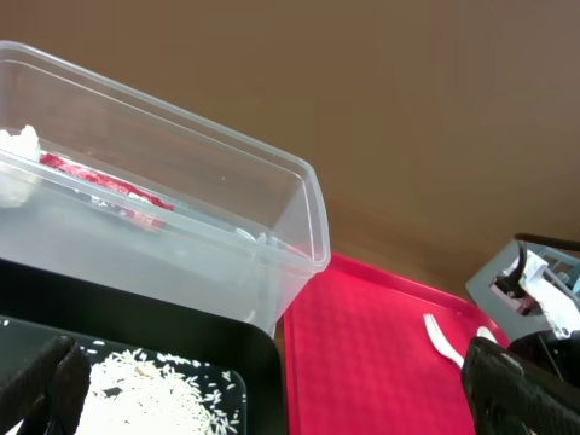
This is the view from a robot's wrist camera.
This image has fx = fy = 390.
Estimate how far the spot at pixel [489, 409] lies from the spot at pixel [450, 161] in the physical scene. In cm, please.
60.7cm
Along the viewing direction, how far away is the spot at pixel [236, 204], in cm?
43.3cm
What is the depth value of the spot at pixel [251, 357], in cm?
28.1cm
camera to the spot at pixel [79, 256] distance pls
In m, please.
0.257m
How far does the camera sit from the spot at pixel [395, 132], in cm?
60.6cm
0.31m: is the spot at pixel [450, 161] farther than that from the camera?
yes
